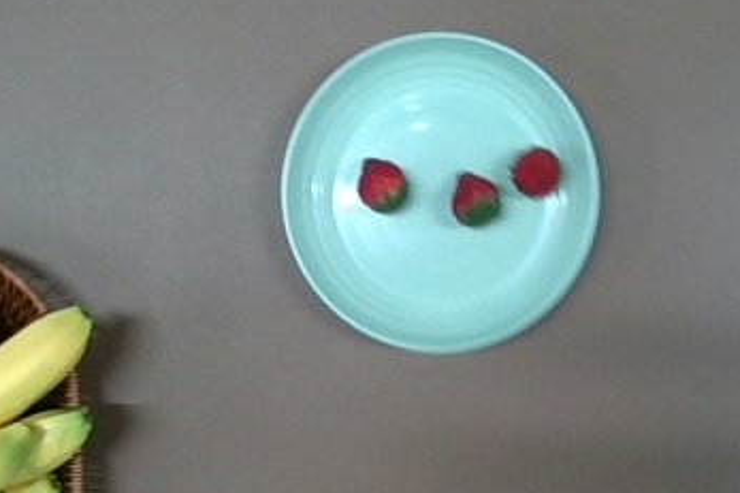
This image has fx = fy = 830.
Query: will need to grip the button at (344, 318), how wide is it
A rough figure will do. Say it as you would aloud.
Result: no button in view
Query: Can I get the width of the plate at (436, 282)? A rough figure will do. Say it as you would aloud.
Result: two hundred one millimetres
